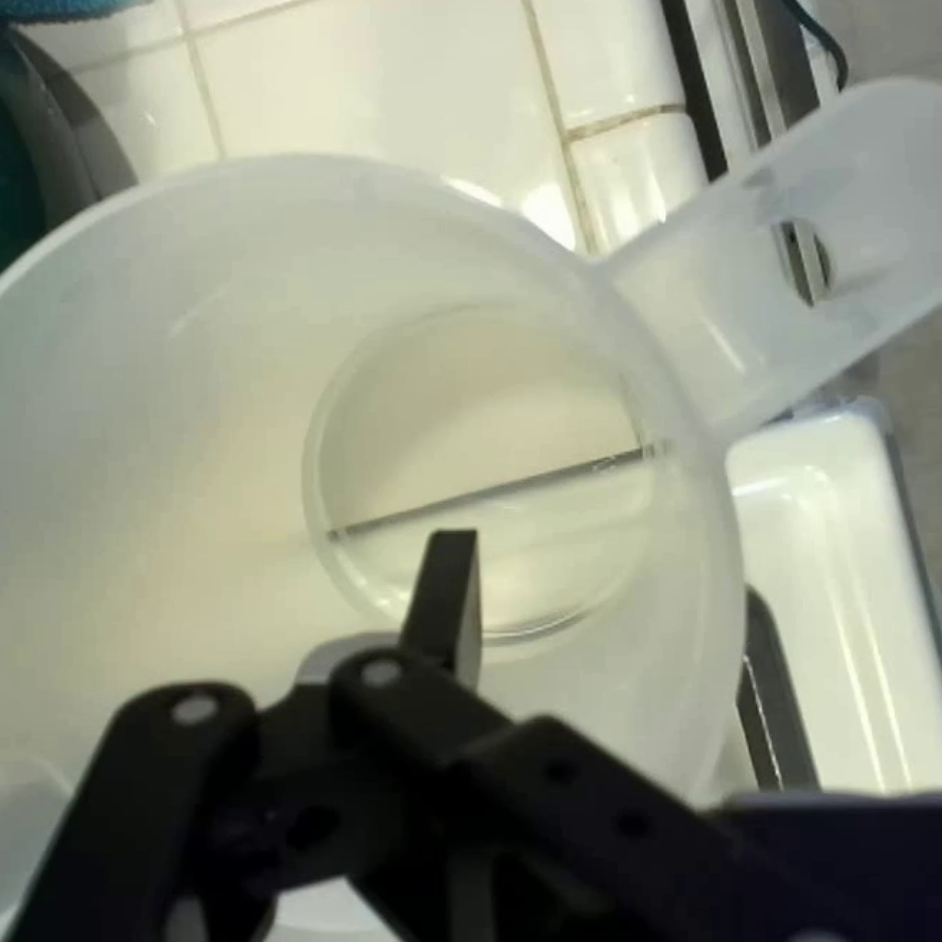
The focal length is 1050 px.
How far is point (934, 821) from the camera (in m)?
0.094
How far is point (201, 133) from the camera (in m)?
0.350
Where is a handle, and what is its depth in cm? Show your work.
Location: (886, 171)
Opposite edges: (763, 150), (893, 335)
Size in the image = √((893 - 763)² + (335 - 150)²) = 226 px
Physical size ≈ 3.0 cm
Distance from the camera = focal length × physical size / size in the image = 1050 × 3.0 / 226 = 13.9 cm
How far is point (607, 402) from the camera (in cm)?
34.0
